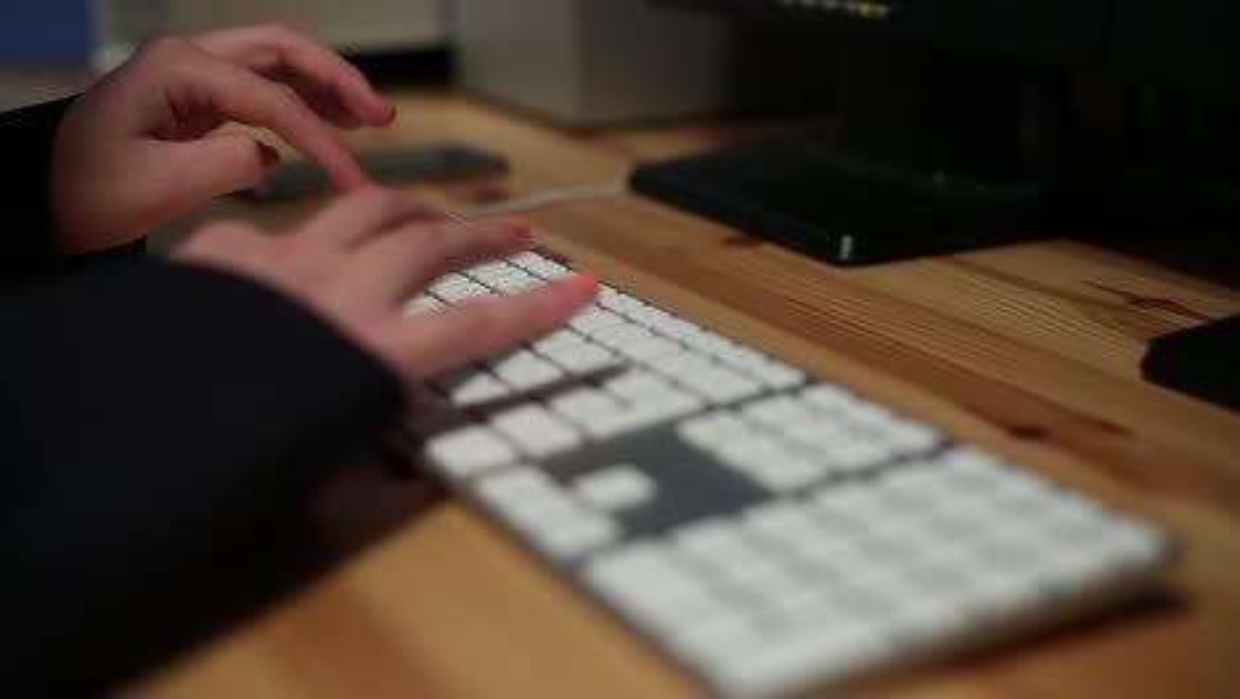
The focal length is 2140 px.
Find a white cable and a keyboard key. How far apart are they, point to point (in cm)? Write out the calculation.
White cable: at (539, 199), depth ≈ 95.6 cm
Keyboard key: at (536, 430), depth ≈ 61.7 cm
Difference across the image ≈ 9.1 cm
Depth difference = 95.6 − 61.7 = 33.9 cm
Distance = √(difference across the image² + depth difference²) = √(9.1² + 33.9²) = 35.1 cm
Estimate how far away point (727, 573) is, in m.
0.545
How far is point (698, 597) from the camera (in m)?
0.536
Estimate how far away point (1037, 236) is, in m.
0.865
